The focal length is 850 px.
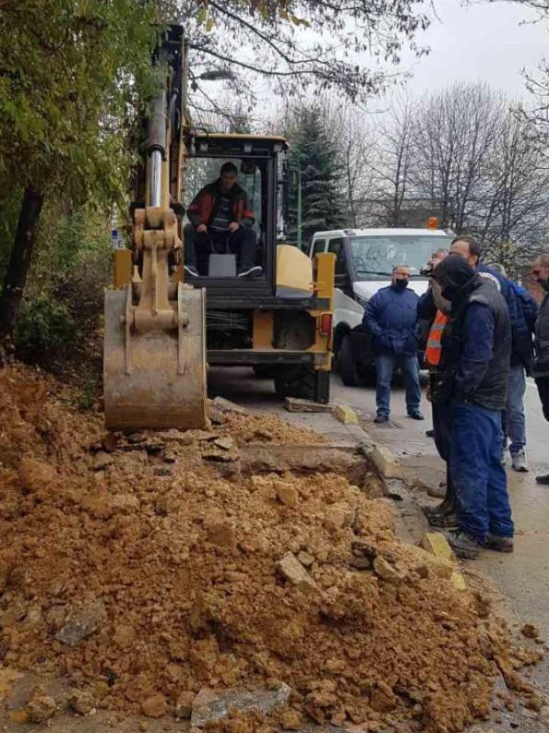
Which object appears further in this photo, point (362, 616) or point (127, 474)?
point (127, 474)

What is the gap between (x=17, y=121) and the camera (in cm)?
531

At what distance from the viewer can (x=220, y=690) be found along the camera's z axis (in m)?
3.43

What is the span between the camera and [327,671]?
11.6ft

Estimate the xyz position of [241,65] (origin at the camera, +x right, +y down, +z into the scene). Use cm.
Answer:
(-52, -470, 1317)

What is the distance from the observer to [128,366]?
17.3 ft

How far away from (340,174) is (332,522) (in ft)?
127

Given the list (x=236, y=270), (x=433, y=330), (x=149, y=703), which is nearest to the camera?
(x=149, y=703)

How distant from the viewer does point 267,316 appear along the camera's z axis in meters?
9.87

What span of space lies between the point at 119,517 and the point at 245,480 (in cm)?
144

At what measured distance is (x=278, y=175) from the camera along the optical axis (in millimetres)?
10349

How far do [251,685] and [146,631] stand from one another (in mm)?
523

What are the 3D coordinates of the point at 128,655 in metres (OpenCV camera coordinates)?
(-0.61, 1.21, 3.56)

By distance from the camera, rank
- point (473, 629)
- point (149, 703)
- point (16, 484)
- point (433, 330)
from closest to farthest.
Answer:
point (149, 703) < point (473, 629) < point (16, 484) < point (433, 330)

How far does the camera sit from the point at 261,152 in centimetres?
1033

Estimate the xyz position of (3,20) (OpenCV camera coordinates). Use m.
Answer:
(-1.70, -2.16, 5.19)

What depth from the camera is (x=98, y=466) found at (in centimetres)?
568

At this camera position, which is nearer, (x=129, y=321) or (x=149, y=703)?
(x=149, y=703)

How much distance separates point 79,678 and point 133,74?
4767 mm

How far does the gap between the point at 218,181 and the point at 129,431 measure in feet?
16.2

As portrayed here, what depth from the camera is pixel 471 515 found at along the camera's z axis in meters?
5.43

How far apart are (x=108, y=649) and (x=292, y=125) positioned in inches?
1505

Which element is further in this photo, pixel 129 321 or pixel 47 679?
pixel 129 321
